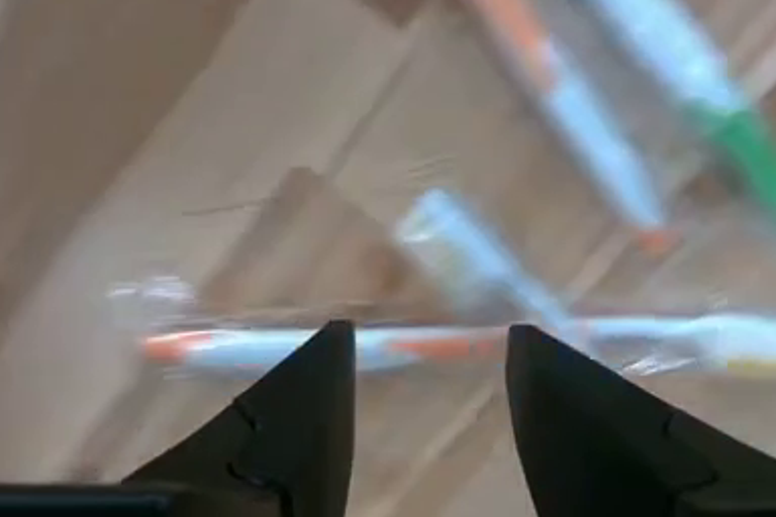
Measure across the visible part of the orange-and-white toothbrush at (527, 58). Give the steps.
Real size: about 1.3 cm
Edges: (511, 70), (554, 39)
Size in pixels = sqrt((554 - 511)^2 + (70 - 39)^2) = 53 px
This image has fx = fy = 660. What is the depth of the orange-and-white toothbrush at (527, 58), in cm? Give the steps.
Distance = focal length * real size / size in pixels = 660 * 1.3 / 53 = 16.2 cm
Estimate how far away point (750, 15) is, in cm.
17.7
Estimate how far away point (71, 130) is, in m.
0.15
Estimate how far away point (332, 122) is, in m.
0.16
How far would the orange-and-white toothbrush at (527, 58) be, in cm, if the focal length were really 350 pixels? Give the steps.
Distance = focal length * real size / size in pixels = 350 * 1.3 / 53 = 8.6 cm
